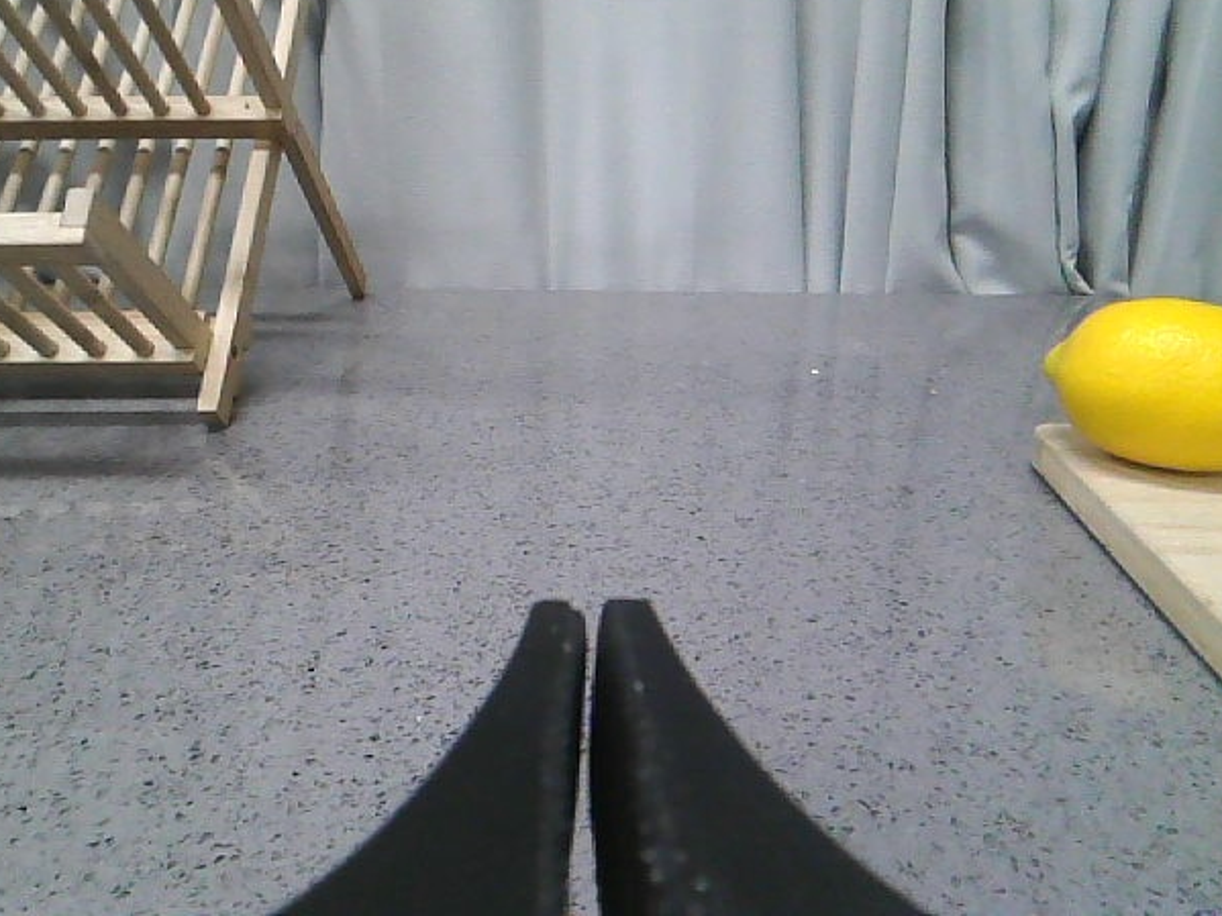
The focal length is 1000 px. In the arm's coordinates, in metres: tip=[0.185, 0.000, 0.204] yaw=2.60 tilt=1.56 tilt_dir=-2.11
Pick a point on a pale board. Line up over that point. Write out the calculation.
Pale board: at (1169, 527)
Spot straight below the gripper: below the picture
Error right in the picture ≈ 0.192 m
Error up in the picture ≈ 0.197 m
Picture right, in the arm's axes = (cos(yaw), sin(yaw)) = (cos(2.60), sin(2.60)) = (-0.857, 0.516)
Picture up, in the arm's axes = (-sin(yaw), cos(yaw)) = (-0.516, -0.857)
Move = error right × picture right + error up × picture up = 0.192 × (-0.857, 0.516) + 0.197 × (-0.516, -0.857) = (-0.266, -0.070) m
Target = tip + move = (0.185, 0.000) + (-0.266, -0.070) = (-0.081, -0.070) m
Length of the move = √((-0.266)² + (-0.070)²) = 0.275 m
Lined up already (within 0.02 m)? 0.275 ≥ 0.02, so no
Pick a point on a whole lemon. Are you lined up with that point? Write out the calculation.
Whole lemon: at (1147, 376)
Spot straight below the gripper: below the picture
Error right in the picture ≈ 0.200 m
Error up in the picture ≈ 0.238 m
Picture right, in the arm's axes = (cos(yaw), sin(yaw)) = (cos(2.60), sin(2.60)) = (-0.857, 0.516)
Picture up, in the arm's axes = (-sin(yaw), cos(yaw)) = (-0.516, -0.857)
Move = error right × picture right + error up × picture up = 0.200 × (-0.857, 0.516) + 0.238 × (-0.516, -0.857) = (-0.294, -0.101) m
Target = tip + move = (0.185, 0.000) + (-0.294, -0.101) = (-0.109, -0.101) m
Length of the move = √((-0.294)² + (-0.101)²) = 0.311 m
Lined up (within 0.02 m)? 0.311 ≥ 0.02, so no
